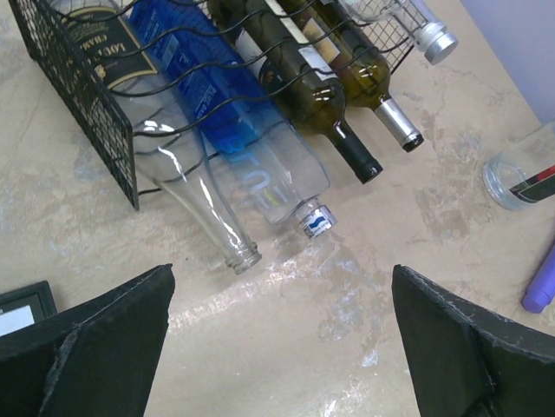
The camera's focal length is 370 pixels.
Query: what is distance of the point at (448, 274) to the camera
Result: 464 millimetres
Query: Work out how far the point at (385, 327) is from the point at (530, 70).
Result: 618 millimetres
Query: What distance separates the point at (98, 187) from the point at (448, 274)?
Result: 418 millimetres
